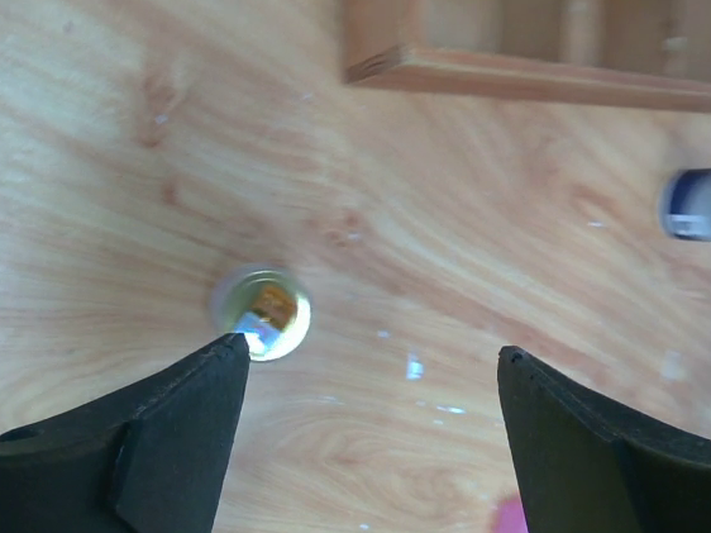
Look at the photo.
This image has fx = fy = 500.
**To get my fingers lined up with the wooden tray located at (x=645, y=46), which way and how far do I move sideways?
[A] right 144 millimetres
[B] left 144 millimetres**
[A]

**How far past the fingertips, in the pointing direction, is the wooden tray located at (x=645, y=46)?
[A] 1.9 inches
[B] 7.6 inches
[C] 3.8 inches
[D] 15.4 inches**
[B]

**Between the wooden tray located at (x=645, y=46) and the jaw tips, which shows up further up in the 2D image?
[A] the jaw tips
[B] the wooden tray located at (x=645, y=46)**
[B]

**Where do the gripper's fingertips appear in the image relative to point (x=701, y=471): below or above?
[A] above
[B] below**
[A]

